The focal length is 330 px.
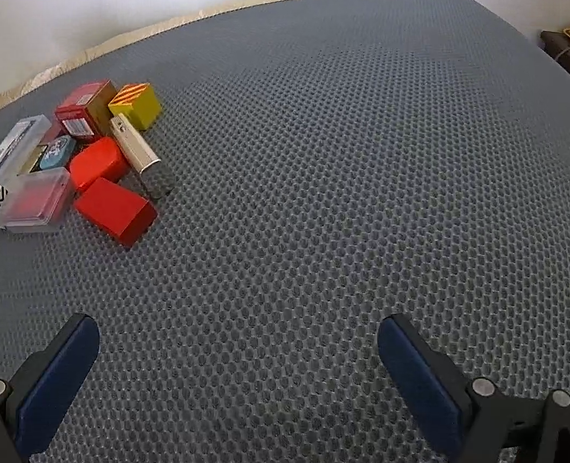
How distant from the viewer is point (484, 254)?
18.2cm

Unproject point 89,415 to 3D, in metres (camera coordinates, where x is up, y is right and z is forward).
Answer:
(-0.112, -0.111, 0.149)

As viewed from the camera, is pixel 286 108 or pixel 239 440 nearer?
pixel 239 440

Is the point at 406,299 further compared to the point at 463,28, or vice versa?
the point at 463,28

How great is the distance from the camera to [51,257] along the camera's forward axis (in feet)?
0.695

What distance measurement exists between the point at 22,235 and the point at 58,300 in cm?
9.3

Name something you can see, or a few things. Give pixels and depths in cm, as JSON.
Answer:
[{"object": "grey honeycomb mat", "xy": [348, 178], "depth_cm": 21.9}, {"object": "small boxes", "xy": [68, 167], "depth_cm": 24.6}]

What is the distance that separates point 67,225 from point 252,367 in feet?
0.617

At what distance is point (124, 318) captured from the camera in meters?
0.182

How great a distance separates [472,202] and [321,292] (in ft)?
0.411

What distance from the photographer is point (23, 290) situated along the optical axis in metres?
0.198

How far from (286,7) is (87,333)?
1.514ft

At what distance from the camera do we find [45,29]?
0.370 metres

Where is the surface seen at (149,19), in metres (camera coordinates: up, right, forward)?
(0.348, -0.209, 0.428)

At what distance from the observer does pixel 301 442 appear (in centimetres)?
14.0

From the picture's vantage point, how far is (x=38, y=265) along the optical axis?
209 millimetres

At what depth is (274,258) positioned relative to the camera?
195mm

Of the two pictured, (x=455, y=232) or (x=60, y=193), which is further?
(x=60, y=193)
